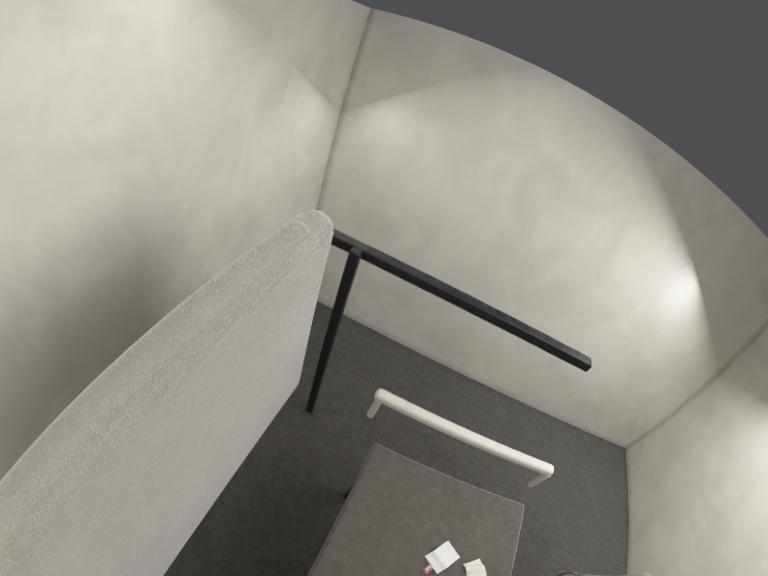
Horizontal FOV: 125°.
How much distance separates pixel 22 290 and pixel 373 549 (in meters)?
1.536

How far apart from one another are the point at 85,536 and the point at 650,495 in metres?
3.648

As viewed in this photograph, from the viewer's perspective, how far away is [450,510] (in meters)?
1.349

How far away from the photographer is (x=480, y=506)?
1393mm

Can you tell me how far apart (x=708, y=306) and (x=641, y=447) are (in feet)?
5.348

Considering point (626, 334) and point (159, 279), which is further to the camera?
point (626, 334)

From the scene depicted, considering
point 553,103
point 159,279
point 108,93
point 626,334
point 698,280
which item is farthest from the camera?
point 626,334

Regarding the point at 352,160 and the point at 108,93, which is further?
the point at 352,160

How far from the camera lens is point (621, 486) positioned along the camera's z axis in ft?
7.972

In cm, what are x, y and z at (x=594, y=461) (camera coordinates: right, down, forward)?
(196.9, 162.3, 260.1)

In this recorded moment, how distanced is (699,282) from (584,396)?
55.25 inches

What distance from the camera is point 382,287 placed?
110.41 inches

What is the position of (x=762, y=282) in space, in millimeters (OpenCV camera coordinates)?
(2797, -41, 1508)

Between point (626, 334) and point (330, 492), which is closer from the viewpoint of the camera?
point (330, 492)

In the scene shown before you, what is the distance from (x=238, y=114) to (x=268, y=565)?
2.293 meters

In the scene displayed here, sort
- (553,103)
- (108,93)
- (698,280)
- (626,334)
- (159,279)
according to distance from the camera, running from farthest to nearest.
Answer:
(626,334) > (698,280) > (553,103) > (159,279) > (108,93)

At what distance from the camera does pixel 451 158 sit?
2.063 meters

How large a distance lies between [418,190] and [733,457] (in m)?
3.125

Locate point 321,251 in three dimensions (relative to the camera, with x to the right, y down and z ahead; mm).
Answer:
(-184, -107, 1018)

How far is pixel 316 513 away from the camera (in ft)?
5.896

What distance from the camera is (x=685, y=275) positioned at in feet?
5.909

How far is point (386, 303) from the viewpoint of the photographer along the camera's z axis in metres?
2.879

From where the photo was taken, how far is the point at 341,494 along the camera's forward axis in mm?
1938
